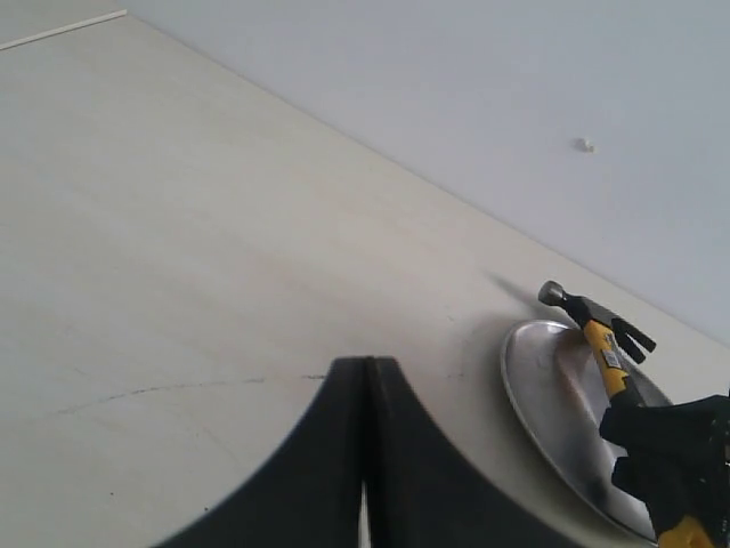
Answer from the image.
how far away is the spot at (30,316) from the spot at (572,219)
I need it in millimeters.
545
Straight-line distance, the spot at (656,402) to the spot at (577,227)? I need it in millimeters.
223
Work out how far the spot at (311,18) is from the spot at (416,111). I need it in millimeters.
148
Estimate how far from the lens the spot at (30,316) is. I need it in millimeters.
300
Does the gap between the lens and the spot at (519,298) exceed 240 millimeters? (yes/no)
Yes
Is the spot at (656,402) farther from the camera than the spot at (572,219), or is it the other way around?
spot at (572,219)
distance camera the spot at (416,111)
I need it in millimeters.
623
